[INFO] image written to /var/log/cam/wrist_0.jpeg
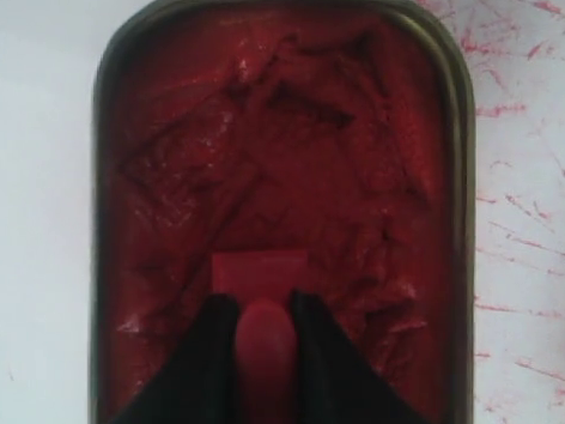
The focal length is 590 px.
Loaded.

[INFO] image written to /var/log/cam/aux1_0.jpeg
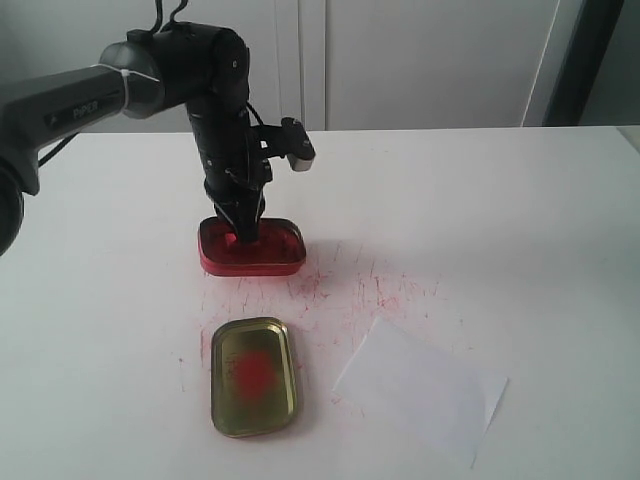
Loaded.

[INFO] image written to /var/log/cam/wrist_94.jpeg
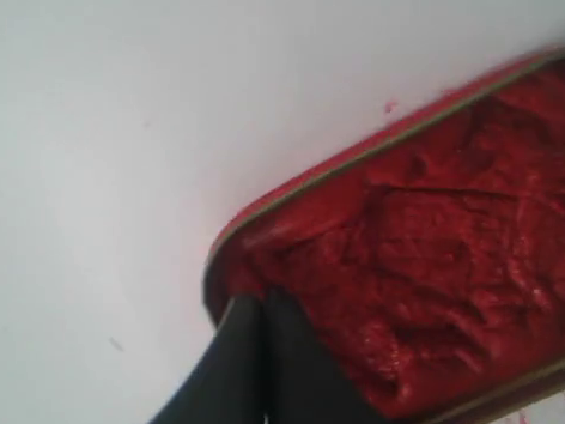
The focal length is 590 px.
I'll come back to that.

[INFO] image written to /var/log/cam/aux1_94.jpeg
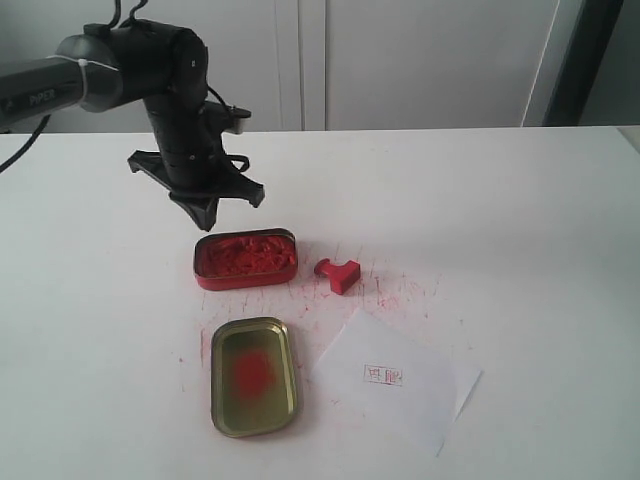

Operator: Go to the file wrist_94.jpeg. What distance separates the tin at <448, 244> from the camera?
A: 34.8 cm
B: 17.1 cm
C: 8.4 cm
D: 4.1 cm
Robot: B
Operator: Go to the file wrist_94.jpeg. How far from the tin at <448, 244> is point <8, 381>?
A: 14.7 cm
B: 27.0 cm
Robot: A
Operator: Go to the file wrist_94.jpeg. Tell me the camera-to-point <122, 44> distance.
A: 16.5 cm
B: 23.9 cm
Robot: A
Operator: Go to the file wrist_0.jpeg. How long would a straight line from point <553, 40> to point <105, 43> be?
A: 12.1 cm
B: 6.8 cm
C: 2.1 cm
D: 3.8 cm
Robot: A
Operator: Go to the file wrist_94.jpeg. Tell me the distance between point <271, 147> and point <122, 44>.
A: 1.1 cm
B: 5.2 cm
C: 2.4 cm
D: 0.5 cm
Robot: B
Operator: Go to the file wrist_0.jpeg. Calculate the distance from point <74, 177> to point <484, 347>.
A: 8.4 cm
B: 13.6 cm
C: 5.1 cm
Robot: B
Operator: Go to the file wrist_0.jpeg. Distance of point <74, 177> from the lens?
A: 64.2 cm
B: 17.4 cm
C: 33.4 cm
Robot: B
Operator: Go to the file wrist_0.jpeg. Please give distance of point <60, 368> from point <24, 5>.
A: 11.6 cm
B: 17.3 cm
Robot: A
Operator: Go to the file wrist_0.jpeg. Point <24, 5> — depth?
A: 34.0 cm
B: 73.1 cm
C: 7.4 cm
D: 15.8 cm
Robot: D
